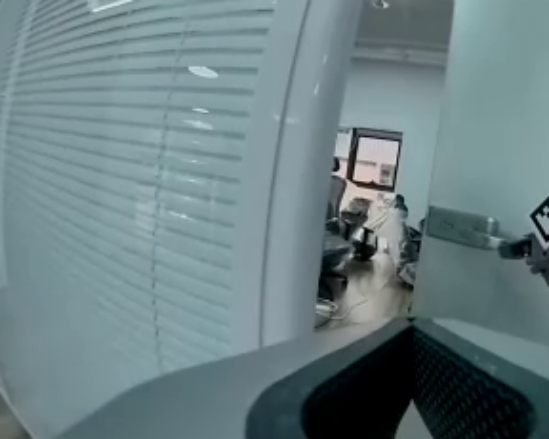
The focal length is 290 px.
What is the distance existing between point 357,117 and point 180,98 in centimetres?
353.7

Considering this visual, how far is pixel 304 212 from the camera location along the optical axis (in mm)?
286

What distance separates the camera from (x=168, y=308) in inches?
16.41

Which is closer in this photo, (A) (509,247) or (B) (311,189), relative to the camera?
(B) (311,189)

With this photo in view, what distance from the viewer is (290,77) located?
27.8 centimetres

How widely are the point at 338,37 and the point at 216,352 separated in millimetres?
388

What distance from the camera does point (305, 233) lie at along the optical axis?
289 mm

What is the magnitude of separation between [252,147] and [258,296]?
160 mm

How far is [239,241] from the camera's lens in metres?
0.334

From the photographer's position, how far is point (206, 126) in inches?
13.45

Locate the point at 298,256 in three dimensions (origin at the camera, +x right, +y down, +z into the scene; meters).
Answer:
(0.023, 0.037, 0.296)

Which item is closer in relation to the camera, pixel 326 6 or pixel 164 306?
pixel 326 6

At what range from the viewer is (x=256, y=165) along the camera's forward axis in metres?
0.311

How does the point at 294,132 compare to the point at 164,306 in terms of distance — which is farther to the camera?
the point at 164,306

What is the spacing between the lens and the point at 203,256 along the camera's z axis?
0.367 m

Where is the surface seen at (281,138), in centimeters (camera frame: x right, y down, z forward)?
(0.4, -8.1, 29.1)

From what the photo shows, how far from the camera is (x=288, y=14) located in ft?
0.896

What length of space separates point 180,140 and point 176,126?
19 mm

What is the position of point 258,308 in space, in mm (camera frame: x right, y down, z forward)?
(-21, 98, 333)

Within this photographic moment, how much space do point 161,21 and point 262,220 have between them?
0.318m

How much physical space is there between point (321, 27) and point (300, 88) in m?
0.066
